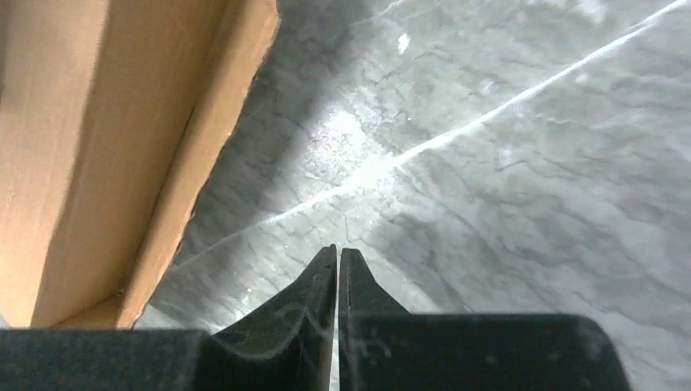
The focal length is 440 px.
Of the two, the spot at pixel (146, 114) and the spot at pixel (235, 190), the farther is the spot at pixel (235, 190).
Ranking the spot at pixel (525, 107) and the spot at pixel (328, 186) by depth, the farther comes out as the spot at pixel (328, 186).
Measured from the camera, the spot at pixel (490, 77) is 13.3 centimeters away.
The spot at pixel (561, 287) and the spot at pixel (490, 77) are 7.0 centimeters apart.
